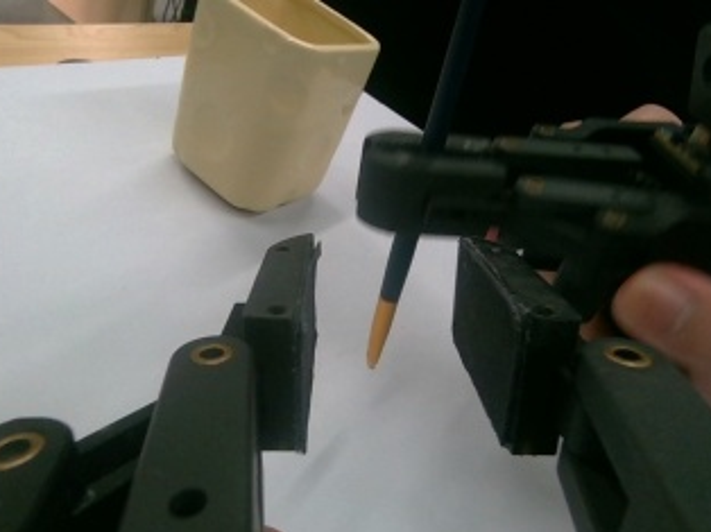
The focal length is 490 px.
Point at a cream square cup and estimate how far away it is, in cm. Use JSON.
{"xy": [279, 64], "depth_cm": 23.9}
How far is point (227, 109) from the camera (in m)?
0.266
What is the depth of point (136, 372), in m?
0.203
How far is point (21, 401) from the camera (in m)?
0.178
